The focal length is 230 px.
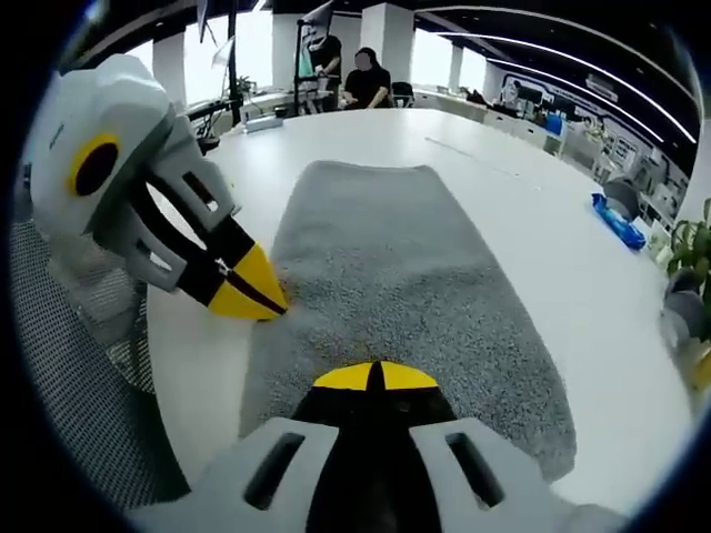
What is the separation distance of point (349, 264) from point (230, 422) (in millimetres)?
140

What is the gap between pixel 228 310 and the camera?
11.7 cm

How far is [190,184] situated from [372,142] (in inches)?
16.02

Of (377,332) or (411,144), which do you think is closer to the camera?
(377,332)

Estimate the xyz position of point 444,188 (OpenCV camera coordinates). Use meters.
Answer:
(0.099, -0.093, 0.287)

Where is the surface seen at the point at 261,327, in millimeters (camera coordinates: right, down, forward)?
(-70, 44, 137)

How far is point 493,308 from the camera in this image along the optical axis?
15.0 cm

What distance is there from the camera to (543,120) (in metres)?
2.189

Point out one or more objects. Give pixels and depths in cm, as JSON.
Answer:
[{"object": "towel", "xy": [389, 255], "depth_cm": 18.6}]

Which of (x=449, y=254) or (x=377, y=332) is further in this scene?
(x=449, y=254)

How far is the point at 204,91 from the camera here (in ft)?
8.208

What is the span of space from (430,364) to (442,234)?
0.124 meters

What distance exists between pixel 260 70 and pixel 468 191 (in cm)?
477.4

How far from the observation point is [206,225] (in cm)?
10.4

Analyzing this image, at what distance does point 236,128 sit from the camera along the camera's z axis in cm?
55.7

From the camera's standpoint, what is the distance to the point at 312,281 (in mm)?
166

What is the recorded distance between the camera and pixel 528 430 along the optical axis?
8.6 cm
